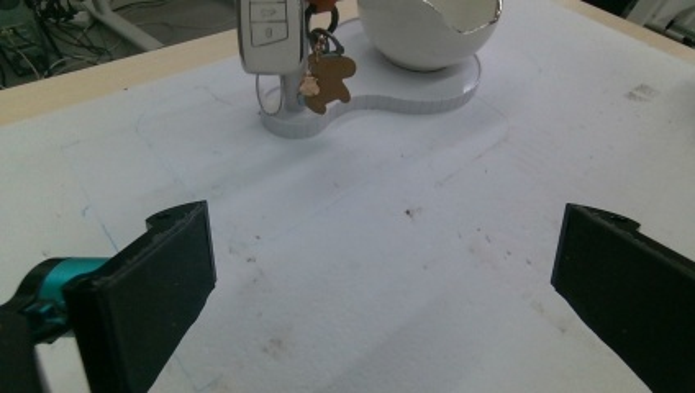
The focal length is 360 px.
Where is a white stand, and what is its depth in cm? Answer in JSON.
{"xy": [392, 89], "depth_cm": 33.2}
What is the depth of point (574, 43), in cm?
47.0
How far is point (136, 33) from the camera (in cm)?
138.7
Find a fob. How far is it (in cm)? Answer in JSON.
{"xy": [271, 18], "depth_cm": 21.3}
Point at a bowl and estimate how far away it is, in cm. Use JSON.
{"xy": [425, 33], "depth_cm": 29.9}
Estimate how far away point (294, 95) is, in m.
0.28
